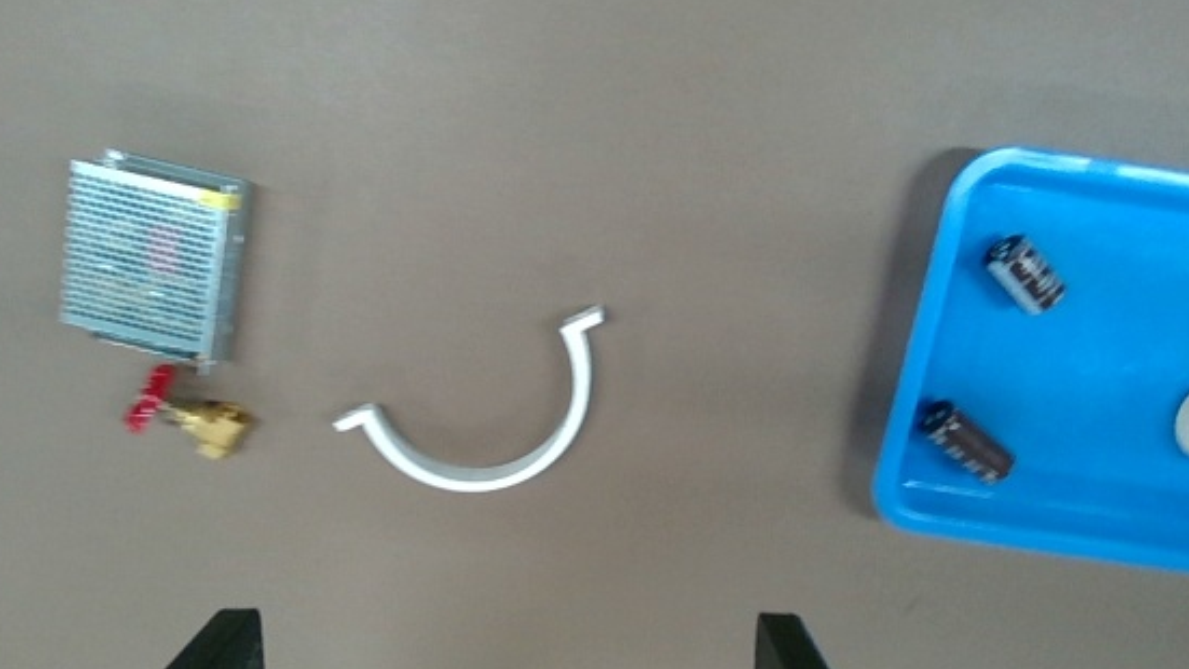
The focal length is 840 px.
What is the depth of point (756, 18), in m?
0.528
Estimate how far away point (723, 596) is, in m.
0.632
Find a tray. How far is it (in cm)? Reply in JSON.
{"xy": [1080, 385], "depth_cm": 58.1}
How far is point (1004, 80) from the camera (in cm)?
53.3
